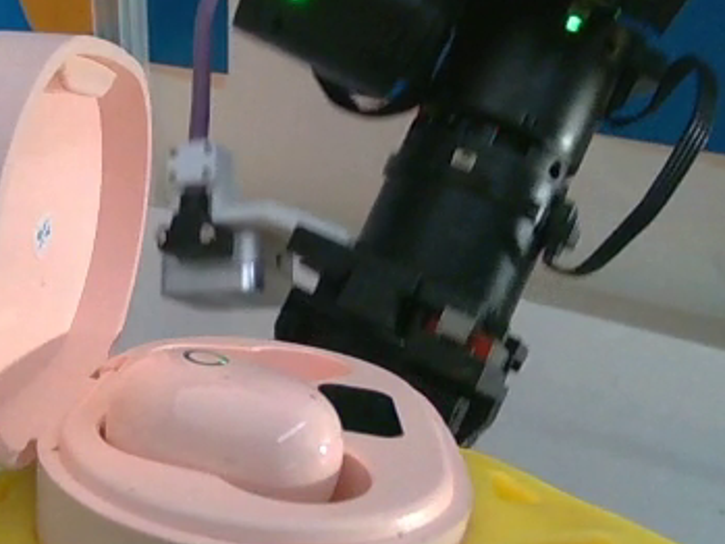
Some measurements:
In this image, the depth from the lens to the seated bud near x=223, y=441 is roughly 6.7 cm.
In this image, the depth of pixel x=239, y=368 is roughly 7.5 cm.
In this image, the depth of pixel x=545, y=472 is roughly 52.1 cm.
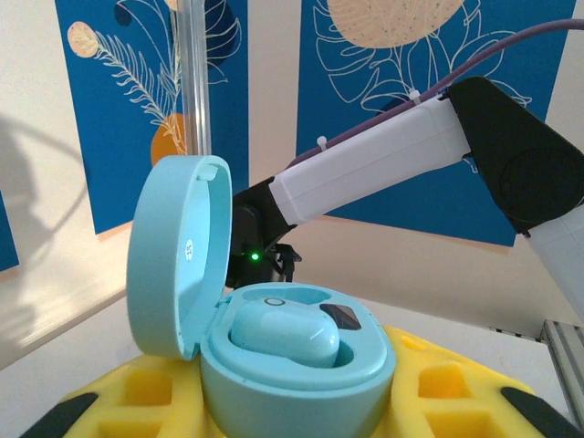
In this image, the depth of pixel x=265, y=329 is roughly 7.4 cm.
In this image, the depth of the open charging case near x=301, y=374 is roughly 6.5 cm.
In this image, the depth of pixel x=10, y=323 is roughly 50.8 cm.
